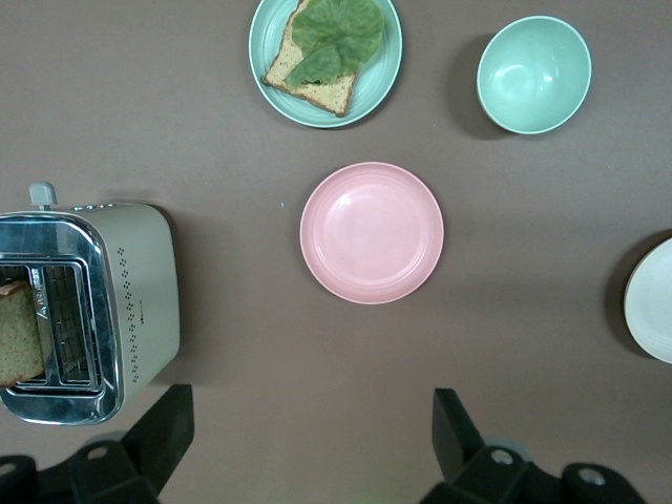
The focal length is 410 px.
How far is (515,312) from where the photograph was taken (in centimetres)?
59.6

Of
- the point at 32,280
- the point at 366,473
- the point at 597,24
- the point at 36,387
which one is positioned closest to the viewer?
the point at 32,280

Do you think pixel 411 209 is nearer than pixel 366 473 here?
Yes

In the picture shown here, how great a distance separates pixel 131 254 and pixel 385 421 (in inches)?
17.51

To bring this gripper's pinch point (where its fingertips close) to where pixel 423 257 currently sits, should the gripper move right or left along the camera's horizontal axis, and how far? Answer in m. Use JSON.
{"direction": "right", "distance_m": 0.131}

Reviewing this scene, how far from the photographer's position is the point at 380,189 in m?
0.57

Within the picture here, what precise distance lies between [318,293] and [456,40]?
0.39 meters

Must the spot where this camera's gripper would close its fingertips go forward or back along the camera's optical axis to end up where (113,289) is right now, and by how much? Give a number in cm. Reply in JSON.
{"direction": "forward", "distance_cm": 28.3}

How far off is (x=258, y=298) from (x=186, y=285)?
113 millimetres

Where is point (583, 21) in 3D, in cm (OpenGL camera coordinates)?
(31.3, 30.2, -51.8)

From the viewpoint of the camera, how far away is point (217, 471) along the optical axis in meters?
0.68

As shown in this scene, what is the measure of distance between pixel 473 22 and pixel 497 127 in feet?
0.45

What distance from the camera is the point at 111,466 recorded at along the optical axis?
99mm

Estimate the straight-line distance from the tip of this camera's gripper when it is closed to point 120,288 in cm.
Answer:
37.8

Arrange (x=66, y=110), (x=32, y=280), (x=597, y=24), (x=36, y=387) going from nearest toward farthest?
(x=32, y=280) < (x=36, y=387) < (x=597, y=24) < (x=66, y=110)

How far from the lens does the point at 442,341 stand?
2.006 ft

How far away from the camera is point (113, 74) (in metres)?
0.56

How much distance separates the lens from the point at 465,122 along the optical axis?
1.804 feet

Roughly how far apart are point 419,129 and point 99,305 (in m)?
0.45

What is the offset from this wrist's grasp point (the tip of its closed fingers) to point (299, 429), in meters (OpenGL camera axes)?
(-0.053, -0.217, -0.490)

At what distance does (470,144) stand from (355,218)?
0.19 metres

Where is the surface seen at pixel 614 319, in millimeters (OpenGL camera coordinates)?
(402, -92, -588)

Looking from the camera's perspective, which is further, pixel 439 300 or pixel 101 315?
pixel 439 300

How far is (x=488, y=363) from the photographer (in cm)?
61.3

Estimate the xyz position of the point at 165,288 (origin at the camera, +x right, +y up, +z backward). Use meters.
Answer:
(-0.239, -0.044, -0.558)

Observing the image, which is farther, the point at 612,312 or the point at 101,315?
the point at 612,312

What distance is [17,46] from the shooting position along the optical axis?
1.851 ft
